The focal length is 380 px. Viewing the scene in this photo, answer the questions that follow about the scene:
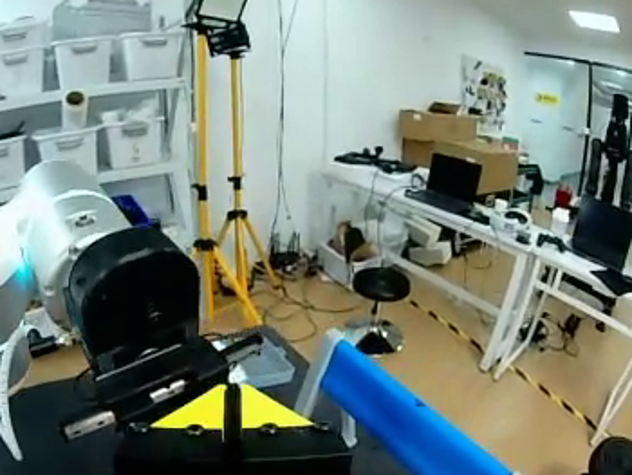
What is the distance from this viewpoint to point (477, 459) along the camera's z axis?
11.24 inches

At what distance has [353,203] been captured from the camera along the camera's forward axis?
324.3cm

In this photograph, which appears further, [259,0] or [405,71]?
[405,71]

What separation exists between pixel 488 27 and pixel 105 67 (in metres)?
4.482

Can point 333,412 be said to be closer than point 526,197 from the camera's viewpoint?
Yes

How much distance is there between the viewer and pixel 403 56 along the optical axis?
3.183 metres

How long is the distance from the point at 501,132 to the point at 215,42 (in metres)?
4.197

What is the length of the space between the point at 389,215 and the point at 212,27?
2.117m

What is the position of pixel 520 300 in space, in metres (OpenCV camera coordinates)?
(1.033, 0.292, 1.678)

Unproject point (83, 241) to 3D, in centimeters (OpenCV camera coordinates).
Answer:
(-15.3, 0.1, 22.0)

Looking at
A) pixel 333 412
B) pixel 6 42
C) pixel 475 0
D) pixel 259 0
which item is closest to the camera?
pixel 333 412

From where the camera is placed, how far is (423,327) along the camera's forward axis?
7.454 feet

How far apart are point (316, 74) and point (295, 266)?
1462 millimetres

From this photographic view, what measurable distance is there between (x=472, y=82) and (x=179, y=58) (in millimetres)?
3547

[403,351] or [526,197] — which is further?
[526,197]

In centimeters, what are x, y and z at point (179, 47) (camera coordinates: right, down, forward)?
(-60.6, -91.6, 157.1)

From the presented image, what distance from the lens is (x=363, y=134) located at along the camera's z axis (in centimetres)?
315.4

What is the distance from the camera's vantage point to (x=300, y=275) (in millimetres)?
2844

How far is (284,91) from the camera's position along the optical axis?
2574 mm

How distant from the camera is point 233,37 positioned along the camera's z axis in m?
1.743

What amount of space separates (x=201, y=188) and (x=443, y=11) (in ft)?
10.881

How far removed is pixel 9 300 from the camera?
0.763 feet

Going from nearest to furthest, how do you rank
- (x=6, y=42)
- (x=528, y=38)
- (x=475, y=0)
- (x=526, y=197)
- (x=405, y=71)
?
1. (x=6, y=42)
2. (x=405, y=71)
3. (x=475, y=0)
4. (x=526, y=197)
5. (x=528, y=38)
